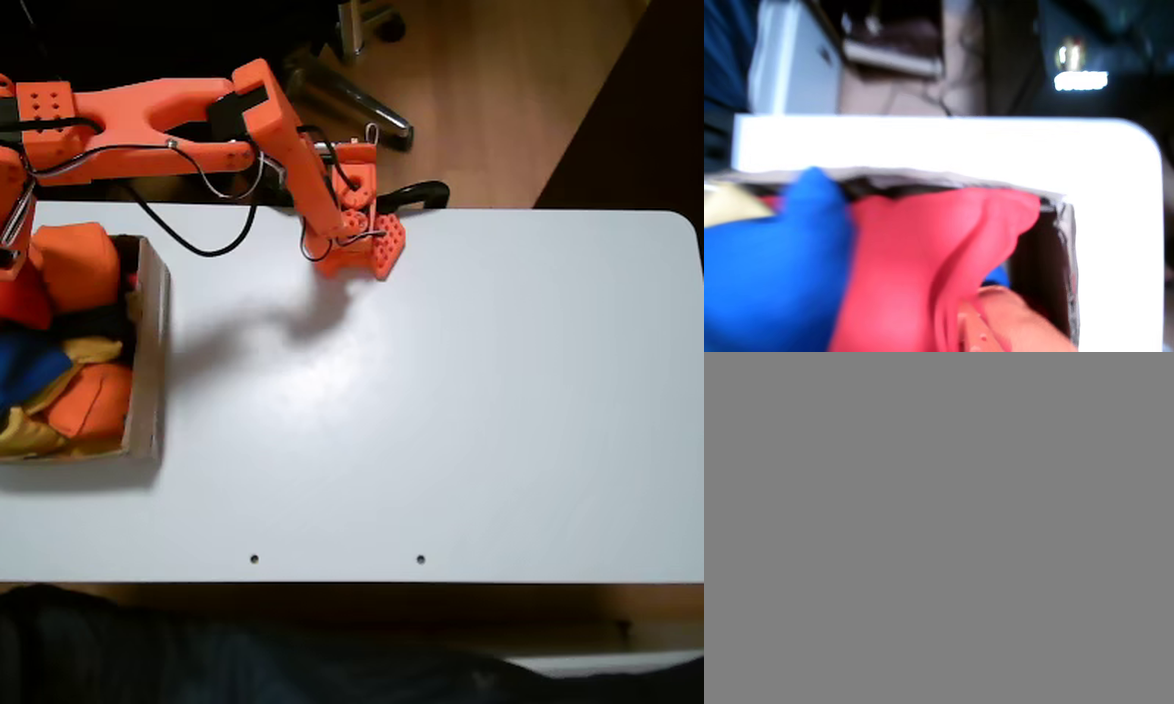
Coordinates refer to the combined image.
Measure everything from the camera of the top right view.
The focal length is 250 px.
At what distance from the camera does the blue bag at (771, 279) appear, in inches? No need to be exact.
4 inches
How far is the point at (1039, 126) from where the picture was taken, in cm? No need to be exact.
19 centimeters
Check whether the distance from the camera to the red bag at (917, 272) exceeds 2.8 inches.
yep
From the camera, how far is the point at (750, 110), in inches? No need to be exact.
19 inches
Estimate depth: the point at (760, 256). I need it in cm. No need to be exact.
10 centimeters
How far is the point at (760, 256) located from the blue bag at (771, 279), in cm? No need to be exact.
1 centimeter
